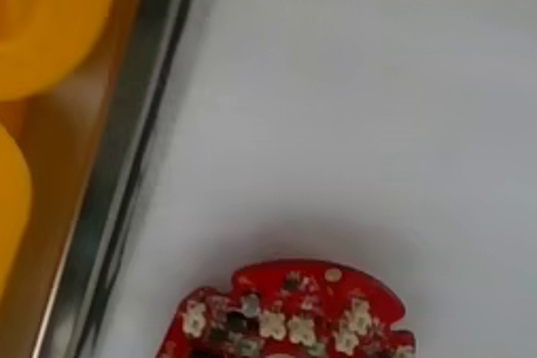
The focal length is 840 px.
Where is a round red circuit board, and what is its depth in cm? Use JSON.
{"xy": [279, 342], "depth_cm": 29.9}
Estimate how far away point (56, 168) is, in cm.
28.3
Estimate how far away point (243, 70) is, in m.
0.28
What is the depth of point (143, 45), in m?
0.24
